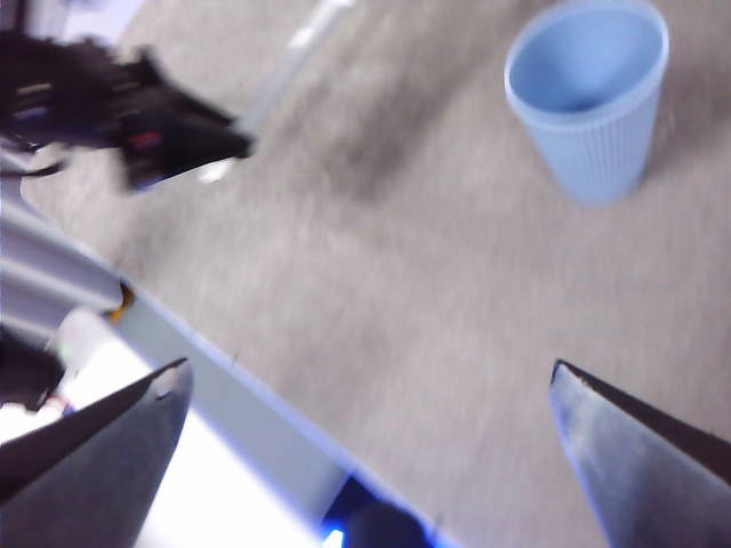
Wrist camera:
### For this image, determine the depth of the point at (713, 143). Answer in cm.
33.8cm

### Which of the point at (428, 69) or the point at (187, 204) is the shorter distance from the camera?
the point at (428, 69)

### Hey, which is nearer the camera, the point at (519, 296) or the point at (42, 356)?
the point at (519, 296)

